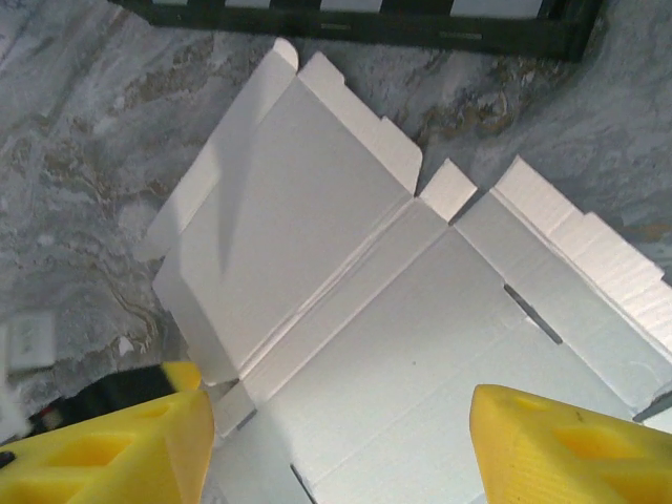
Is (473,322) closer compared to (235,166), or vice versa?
(473,322)

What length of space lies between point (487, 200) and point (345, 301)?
0.357 ft

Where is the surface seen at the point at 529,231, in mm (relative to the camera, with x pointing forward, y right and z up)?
(218, 103, 11)

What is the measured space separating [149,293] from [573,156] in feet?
1.130

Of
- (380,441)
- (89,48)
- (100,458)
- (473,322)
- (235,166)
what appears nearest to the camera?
(100,458)

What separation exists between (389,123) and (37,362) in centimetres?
26.8

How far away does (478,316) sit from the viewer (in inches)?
9.08

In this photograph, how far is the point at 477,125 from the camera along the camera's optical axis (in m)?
0.232

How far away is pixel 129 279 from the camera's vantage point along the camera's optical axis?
15.14 inches

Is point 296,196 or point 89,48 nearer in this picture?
point 296,196

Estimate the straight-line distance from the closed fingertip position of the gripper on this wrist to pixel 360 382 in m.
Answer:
0.180

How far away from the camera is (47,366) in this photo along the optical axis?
260mm

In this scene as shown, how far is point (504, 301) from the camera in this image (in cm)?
22.4

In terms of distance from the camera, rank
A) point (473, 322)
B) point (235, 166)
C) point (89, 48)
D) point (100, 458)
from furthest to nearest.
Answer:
point (89, 48) → point (235, 166) → point (473, 322) → point (100, 458)

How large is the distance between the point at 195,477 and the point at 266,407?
0.230 m

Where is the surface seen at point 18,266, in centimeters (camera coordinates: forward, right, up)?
(49.1, -38.6, -1.7)

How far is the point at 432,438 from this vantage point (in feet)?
0.793

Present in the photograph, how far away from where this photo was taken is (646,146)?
19.3 centimetres

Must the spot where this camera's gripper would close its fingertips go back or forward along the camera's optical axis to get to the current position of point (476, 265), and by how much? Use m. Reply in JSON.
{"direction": "forward", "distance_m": 0.138}

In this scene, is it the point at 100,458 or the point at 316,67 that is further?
the point at 316,67

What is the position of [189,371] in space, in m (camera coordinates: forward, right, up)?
(0.291, -0.105, -0.085)

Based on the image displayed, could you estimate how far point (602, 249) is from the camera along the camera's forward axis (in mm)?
202

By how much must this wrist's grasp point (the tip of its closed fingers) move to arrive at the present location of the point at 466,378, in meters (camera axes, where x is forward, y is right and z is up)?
(0.140, 0.073, -0.036)

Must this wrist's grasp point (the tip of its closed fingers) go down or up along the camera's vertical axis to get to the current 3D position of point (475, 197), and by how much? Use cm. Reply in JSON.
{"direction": "up", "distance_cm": 6.6}

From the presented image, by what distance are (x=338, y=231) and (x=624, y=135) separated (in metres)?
0.165

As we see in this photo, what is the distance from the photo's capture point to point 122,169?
1.289 ft

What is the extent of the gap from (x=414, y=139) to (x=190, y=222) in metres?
0.200
